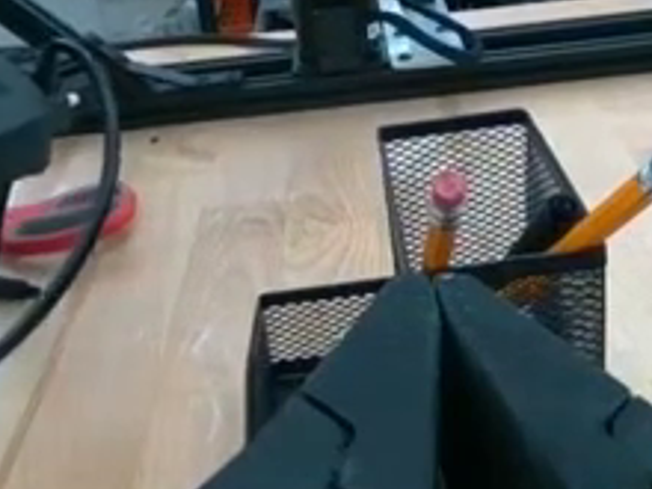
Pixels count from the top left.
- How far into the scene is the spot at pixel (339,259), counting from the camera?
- 46.1 centimetres.
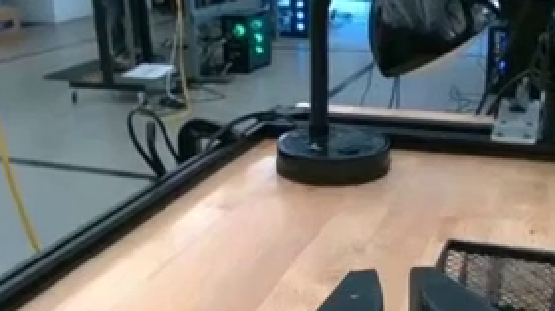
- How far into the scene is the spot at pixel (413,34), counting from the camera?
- 57.8 centimetres.
